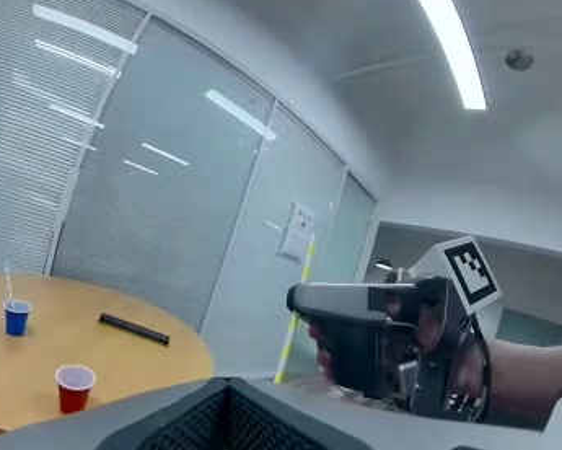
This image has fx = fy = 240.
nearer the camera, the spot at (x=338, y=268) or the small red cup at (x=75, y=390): the small red cup at (x=75, y=390)
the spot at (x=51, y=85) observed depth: 0.9m
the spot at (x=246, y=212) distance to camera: 1.8m
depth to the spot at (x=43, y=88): 0.8m
